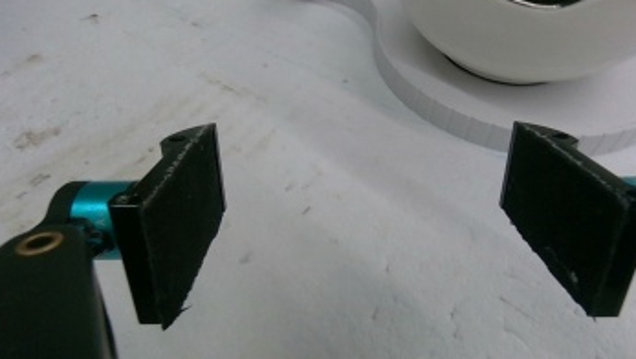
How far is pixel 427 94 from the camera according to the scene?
195 mm

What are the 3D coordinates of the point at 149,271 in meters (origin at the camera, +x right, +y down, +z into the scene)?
(-0.032, 0.017, 0.076)

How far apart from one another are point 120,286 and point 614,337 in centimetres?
17.7

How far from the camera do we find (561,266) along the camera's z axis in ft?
0.294

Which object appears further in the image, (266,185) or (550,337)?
(266,185)

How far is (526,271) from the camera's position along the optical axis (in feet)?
0.493

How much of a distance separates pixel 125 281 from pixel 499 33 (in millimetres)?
174

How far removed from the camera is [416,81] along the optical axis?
20.0 centimetres

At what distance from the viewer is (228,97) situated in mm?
216

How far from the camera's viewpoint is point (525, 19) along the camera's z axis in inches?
5.69

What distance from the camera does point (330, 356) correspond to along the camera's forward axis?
0.133 meters

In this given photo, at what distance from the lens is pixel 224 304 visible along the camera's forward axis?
0.146m

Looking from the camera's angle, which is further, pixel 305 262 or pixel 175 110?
pixel 175 110

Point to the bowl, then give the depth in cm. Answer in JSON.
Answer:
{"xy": [548, 32], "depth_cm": 14.6}

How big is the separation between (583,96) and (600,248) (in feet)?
0.477

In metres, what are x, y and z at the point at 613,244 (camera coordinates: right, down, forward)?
(0.057, 0.013, 0.074)

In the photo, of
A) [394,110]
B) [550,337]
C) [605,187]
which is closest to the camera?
[605,187]

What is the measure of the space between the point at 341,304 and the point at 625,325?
10.0 cm
